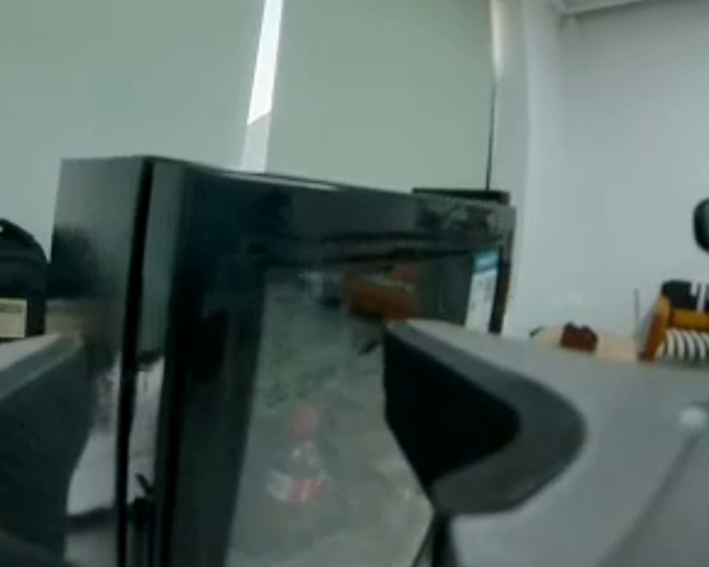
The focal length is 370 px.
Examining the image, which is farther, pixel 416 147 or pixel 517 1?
pixel 517 1

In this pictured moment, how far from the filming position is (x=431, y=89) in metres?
1.63

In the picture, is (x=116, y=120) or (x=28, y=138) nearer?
(x=28, y=138)

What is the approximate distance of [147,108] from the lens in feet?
2.54

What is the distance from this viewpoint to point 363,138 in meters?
1.37

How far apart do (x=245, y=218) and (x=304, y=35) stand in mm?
1202

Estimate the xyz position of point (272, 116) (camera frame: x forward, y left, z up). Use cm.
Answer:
(105.1, 23.5, 51.4)

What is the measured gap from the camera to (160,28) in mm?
714

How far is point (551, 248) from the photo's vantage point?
2.77 metres

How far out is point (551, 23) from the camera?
7.616 feet

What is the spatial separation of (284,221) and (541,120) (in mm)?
2598

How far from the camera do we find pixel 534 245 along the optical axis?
7.998 ft

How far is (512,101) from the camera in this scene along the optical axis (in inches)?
82.54

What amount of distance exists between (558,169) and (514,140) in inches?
28.86

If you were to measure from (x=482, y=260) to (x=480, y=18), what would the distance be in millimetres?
2255

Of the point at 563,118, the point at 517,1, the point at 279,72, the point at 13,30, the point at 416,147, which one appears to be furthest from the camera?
the point at 563,118

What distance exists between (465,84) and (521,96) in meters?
0.45

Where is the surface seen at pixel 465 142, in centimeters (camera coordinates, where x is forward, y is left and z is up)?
(195.6, -62.6, 70.9)

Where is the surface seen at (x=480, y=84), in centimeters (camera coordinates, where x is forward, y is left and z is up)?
(198.0, -78.7, 106.7)

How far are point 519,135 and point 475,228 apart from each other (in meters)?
2.16

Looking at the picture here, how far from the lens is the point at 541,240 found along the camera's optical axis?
100.21 inches

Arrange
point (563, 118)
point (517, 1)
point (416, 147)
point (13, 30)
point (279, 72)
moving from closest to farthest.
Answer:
point (13, 30), point (279, 72), point (416, 147), point (517, 1), point (563, 118)

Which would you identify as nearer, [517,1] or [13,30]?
[13,30]
